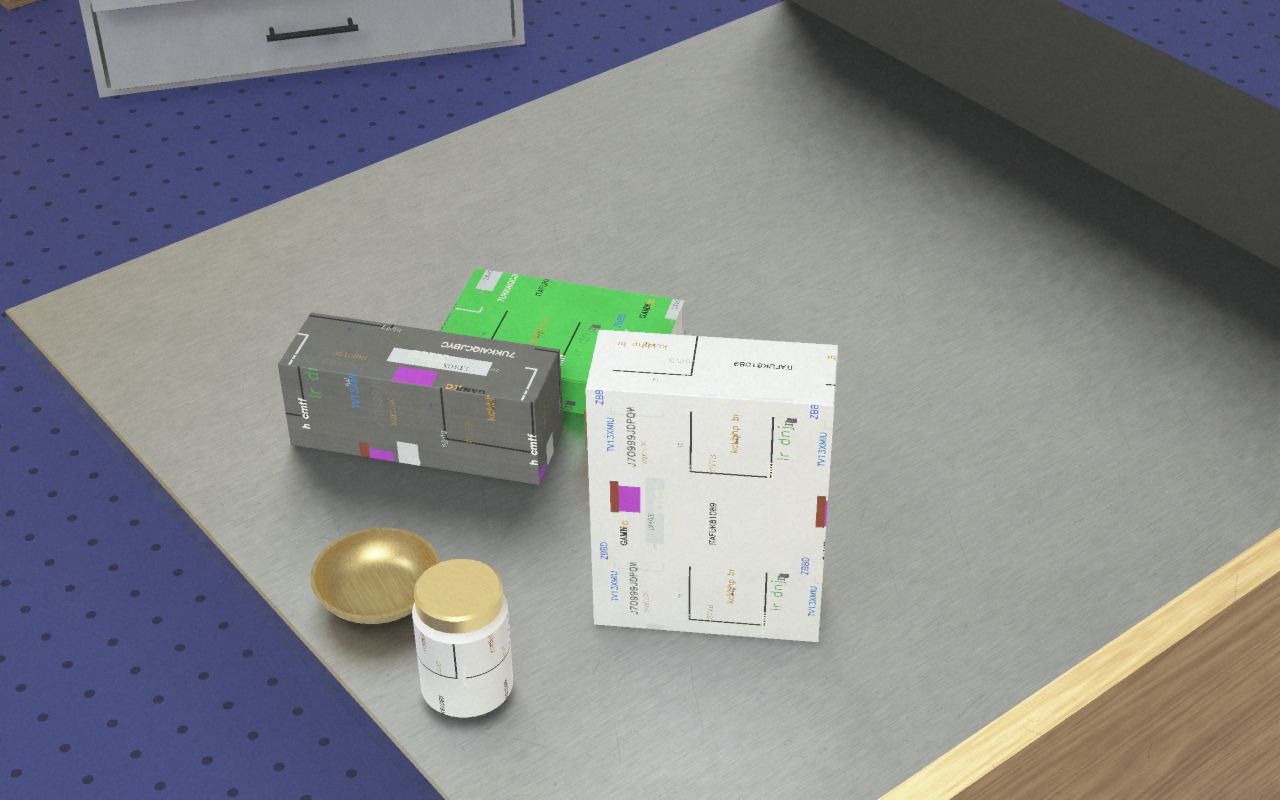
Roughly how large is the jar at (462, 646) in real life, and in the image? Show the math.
Real size: about 10.6 cm
Opposite edges: (455, 559), (468, 716)
Size in pixels = sqrt((468 - 455)^2 + (716 - 559)^2) = 158 px
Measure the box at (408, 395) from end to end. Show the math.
Real size: about 21.6 cm
Opposite edges: (280, 375), (562, 419)
Size in pixels = sqrt((562 - 280)^2 + (419 - 375)^2) = 285 px
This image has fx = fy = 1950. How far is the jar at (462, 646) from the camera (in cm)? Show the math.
Distance from the camera = focal length * real size / size in pixels = 1950 * 10.6 / 158 = 130.8 cm
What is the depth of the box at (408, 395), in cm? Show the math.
Distance from the camera = focal length * real size / size in pixels = 1950 * 21.6 / 285 = 147.8 cm
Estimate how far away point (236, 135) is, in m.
3.109
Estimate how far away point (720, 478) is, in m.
1.265
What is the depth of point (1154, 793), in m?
1.029
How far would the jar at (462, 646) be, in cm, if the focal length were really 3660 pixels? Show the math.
Distance from the camera = focal length * real size / size in pixels = 3660 * 10.6 / 158 = 245.5 cm
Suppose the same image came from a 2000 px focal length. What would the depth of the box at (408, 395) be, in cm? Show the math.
Distance from the camera = focal length * real size / size in pixels = 2000 * 21.6 / 285 = 151.6 cm
